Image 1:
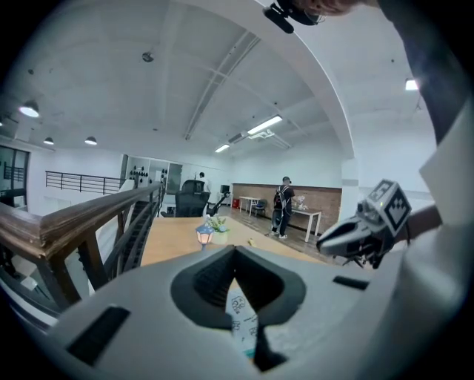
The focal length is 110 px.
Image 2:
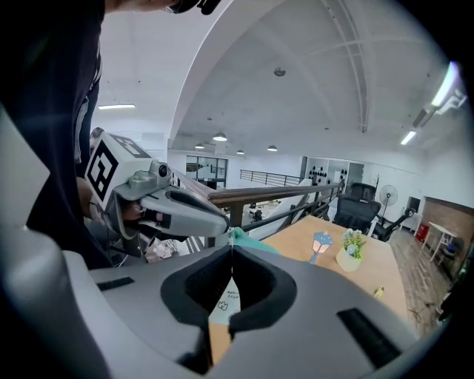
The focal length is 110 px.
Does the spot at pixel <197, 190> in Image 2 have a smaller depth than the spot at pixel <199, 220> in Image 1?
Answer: yes
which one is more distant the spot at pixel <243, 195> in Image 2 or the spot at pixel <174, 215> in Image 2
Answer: spot at pixel <243, 195> in Image 2
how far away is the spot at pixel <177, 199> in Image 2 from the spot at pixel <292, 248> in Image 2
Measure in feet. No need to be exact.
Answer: 2
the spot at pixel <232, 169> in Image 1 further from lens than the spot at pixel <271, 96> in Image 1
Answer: yes
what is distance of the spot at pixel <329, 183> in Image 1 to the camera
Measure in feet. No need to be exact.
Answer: 9
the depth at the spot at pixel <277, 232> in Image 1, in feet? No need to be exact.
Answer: 9
